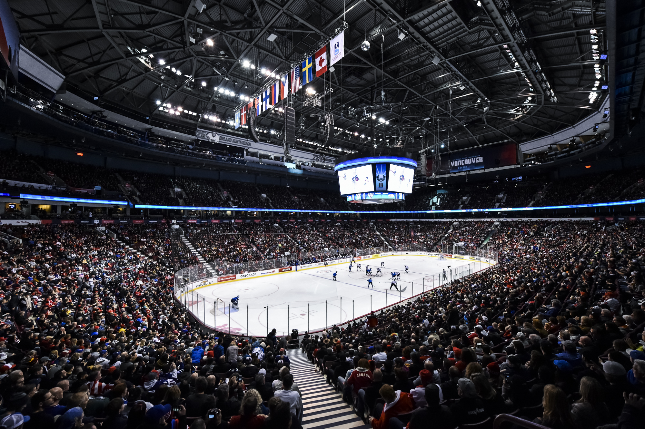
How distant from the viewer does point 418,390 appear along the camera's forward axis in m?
3.69

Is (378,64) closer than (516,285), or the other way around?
(516,285)

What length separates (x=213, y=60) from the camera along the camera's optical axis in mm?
21891

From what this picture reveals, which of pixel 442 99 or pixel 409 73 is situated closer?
pixel 409 73

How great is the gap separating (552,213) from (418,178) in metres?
21.7

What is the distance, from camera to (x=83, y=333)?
8.74 meters

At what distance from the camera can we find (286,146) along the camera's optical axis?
16.2 metres

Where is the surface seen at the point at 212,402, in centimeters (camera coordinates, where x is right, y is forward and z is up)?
(-146, 371, -249)

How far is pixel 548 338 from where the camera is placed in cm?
475

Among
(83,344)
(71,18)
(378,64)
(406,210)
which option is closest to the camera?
(83,344)

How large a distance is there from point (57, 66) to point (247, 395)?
28.5 metres

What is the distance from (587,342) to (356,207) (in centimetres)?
5540

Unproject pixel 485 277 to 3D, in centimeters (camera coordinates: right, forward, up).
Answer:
(1119, 1922, -431)

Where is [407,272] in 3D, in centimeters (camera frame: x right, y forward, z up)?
(936, 3077, -640)

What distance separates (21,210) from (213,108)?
20.5 meters

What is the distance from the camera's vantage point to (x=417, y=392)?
369 cm

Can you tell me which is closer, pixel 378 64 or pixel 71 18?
pixel 71 18

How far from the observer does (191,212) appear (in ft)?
136

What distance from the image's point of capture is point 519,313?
9.32m

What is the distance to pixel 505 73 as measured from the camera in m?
21.4

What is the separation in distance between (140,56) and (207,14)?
6955 millimetres

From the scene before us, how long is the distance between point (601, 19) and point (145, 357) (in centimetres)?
2459

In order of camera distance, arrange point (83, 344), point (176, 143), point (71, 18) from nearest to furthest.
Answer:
1. point (83, 344)
2. point (71, 18)
3. point (176, 143)
